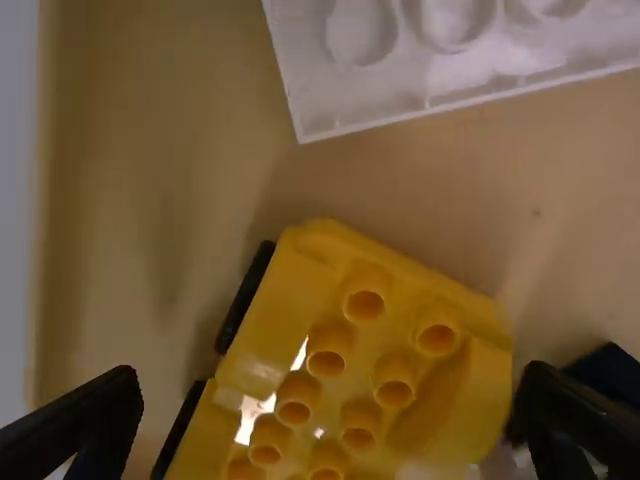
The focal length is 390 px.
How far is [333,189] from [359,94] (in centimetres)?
2.5

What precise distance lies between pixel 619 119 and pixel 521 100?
0.070 feet

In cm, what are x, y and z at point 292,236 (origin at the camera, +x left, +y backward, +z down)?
(0.7, -7.9, -0.1)

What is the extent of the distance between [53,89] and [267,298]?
6.0 centimetres

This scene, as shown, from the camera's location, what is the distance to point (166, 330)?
0.109m

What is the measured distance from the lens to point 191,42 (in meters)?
0.079

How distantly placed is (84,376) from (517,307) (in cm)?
12.6

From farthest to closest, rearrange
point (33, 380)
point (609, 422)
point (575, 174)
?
point (33, 380) → point (575, 174) → point (609, 422)

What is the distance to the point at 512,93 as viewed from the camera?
0.070 meters

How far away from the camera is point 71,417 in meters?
0.070

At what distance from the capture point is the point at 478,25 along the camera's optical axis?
66mm

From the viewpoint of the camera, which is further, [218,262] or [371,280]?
[218,262]

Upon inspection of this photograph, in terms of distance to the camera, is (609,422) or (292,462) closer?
(609,422)

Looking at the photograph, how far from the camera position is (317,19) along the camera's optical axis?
0.066 metres

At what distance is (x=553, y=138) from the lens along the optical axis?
0.084 metres

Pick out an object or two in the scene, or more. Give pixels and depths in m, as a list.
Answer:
- dark block (607, 375): 0.102 m
- white block (460, 51): 0.068 m

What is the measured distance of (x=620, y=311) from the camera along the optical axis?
0.100m

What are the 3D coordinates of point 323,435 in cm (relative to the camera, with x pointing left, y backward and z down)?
(0.1, -9.3, 4.6)
